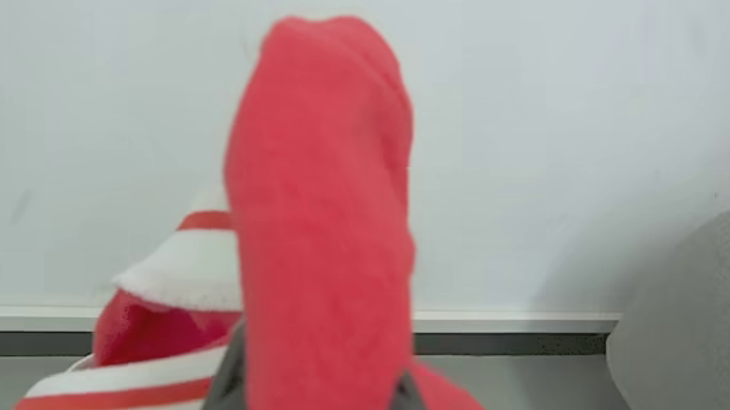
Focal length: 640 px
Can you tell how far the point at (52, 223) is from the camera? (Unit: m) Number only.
0.609
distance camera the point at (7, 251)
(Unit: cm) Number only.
61.3
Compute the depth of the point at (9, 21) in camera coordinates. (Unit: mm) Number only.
502
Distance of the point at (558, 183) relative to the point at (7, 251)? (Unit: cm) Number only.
58.9
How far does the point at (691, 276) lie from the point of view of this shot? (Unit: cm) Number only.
62.6
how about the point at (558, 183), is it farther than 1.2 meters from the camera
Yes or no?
No.
